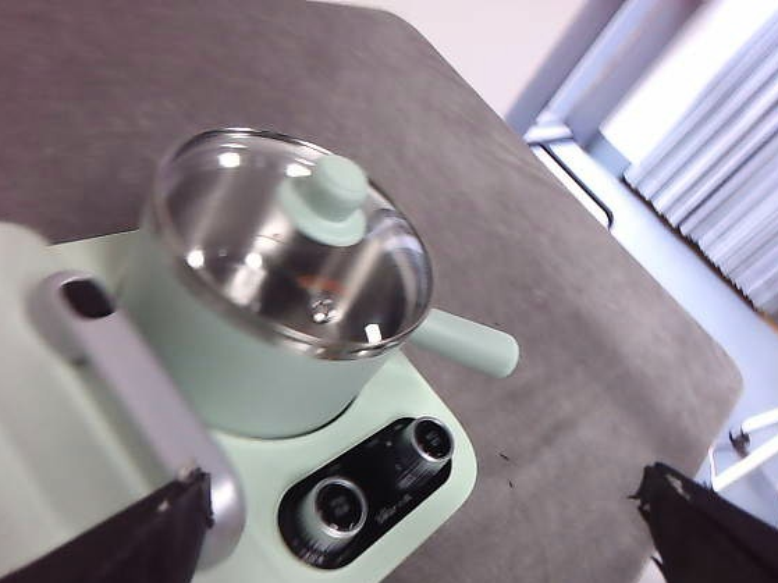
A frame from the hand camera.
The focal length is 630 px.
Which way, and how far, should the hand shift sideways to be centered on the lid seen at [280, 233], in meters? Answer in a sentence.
Centering the tool tip on the lid seen at [280, 233] calls for a sideways translation of 0.075 meters left.
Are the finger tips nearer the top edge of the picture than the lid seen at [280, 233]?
No.
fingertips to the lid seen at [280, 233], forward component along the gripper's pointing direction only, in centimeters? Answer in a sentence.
Projected onto the approach axis, the distance from the fingertips to the lid seen at [280, 233] comes to 21.1 centimeters.
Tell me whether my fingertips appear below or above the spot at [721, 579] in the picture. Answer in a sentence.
The fingertips appear above the spot at [721, 579] in the picture.
